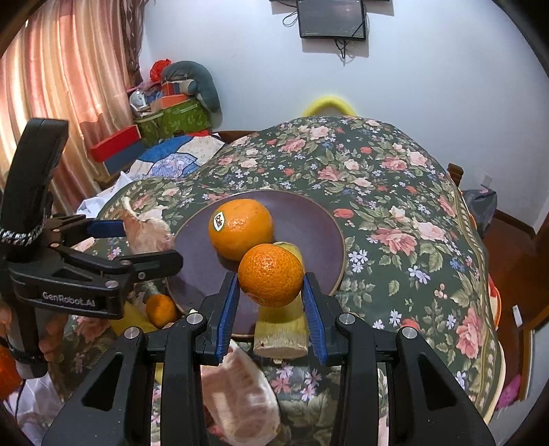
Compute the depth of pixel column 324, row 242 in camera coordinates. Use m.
around 0.217 metres

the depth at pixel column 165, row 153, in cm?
around 89.1 centimetres

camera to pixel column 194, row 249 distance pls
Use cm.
around 23.6 centimetres

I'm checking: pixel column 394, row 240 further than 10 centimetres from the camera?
yep

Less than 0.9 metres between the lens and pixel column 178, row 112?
nope

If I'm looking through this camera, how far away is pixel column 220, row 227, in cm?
around 19.4 centimetres

